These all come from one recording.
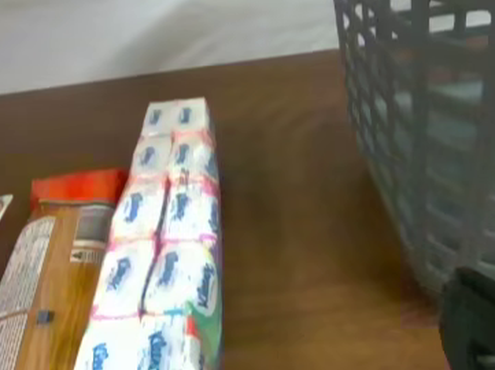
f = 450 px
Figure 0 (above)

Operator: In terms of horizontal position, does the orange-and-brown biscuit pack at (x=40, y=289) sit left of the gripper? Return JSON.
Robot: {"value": true}
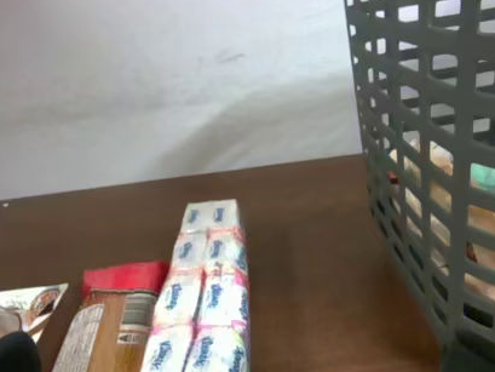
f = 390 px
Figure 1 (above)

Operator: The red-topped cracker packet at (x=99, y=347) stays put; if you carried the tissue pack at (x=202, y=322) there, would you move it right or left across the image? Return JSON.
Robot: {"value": "left"}
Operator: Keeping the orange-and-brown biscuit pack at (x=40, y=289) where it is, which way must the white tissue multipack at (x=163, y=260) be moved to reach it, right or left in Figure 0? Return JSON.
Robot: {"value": "left"}
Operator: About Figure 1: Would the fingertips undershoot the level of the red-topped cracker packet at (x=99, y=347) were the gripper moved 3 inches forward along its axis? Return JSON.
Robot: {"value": true}
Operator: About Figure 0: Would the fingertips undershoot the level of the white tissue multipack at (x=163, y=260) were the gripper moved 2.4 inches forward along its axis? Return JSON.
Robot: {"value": true}
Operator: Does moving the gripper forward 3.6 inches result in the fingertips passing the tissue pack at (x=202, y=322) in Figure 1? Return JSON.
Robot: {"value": false}
